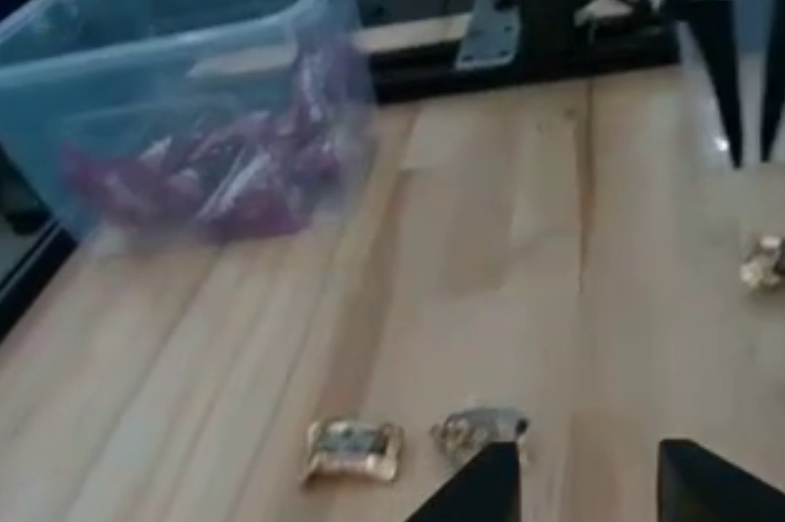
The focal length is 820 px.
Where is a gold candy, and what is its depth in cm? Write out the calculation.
Pixel: (357, 445)
Edges: (308, 449), (400, 452)
Size in the image = sqrt((400 - 308)**2 + (452 - 449)**2) = 92 px
True size ~ 4.6 cm
Distance = focal length * true size / size in the image = 820 * 4.6 / 92 = 41.0 cm
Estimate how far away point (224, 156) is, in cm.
52.9
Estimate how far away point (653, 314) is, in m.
0.433
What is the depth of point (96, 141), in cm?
52.3
